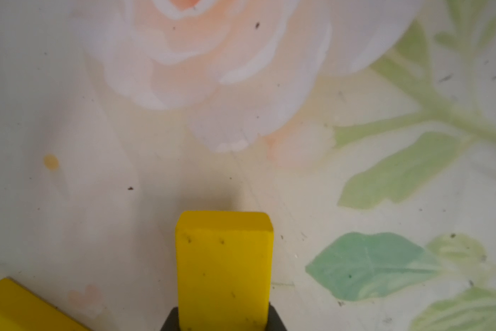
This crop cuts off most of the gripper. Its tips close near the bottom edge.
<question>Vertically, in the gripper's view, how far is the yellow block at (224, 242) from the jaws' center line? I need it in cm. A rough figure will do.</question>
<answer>You need 4 centimetres up.</answer>
